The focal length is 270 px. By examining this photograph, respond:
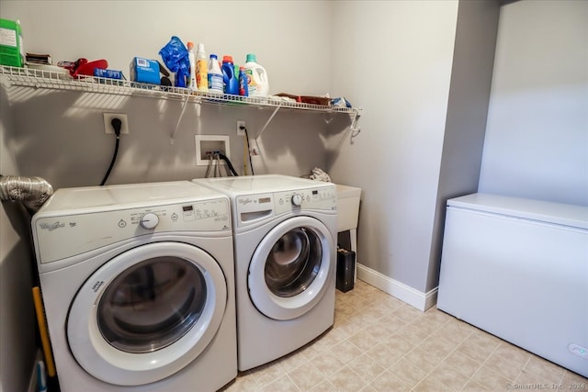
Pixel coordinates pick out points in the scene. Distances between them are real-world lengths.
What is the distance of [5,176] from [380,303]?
2.04m

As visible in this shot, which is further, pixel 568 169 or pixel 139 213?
pixel 568 169

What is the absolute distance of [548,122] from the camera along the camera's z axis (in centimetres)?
163

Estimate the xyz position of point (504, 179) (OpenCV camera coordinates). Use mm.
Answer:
(1423, -112, 1836)

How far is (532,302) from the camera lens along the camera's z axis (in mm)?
1408

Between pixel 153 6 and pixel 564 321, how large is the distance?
8.74ft

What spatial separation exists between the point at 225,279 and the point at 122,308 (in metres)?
0.39

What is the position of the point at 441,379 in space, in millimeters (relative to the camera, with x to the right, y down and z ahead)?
(694, 865, 1280)

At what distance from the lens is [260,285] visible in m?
1.20

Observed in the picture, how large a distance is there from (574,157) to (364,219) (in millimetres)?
1271

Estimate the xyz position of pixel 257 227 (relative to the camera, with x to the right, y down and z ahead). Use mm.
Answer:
(-156, 134, 1168)

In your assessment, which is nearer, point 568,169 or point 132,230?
point 132,230

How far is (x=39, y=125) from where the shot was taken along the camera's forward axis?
4.30 ft

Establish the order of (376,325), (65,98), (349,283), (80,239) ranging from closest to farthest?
(80,239)
(65,98)
(376,325)
(349,283)

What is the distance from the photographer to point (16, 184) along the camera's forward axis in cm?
95

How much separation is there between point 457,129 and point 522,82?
0.53 meters

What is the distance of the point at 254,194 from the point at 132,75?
761 mm

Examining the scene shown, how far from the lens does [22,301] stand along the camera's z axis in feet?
3.57

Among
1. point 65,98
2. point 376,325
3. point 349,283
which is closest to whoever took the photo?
point 65,98

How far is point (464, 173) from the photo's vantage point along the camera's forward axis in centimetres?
180

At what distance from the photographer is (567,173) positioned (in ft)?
5.24

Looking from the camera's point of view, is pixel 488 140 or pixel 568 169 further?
pixel 488 140

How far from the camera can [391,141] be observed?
1856mm
